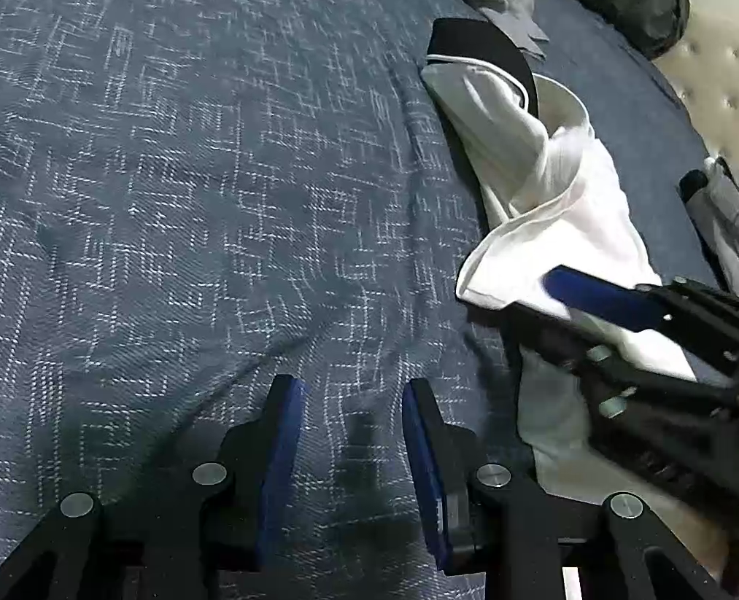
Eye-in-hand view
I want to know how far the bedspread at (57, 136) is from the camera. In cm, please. about 13.0 cm
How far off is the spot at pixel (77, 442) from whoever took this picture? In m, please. about 0.111 m
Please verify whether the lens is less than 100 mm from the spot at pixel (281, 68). no
